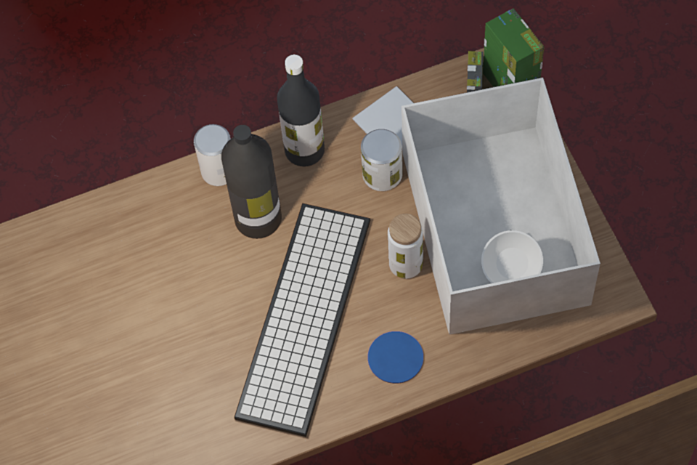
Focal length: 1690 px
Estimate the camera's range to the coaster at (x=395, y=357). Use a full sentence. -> Measured from the camera, the coaster at (x=395, y=357) is 2.99 m away.
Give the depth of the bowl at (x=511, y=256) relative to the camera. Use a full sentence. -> The bowl at (x=511, y=256) has a depth from the camera of 3.02 m.
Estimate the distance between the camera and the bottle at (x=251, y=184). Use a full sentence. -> In this image, the depth of the bottle at (x=251, y=184) is roughly 2.92 m.
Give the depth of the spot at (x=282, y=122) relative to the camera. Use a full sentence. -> The distance between the lens and the spot at (x=282, y=122) is 3.06 m.
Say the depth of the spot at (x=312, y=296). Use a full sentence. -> The depth of the spot at (x=312, y=296) is 3.04 m.
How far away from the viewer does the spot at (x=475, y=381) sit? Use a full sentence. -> The range from the camera to the spot at (x=475, y=381) is 2.96 m.
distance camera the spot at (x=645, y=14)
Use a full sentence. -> The scene depth at the spot at (x=645, y=14) is 4.29 m.
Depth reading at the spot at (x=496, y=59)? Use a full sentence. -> Looking through the camera, the spot at (x=496, y=59) is about 3.14 m away.
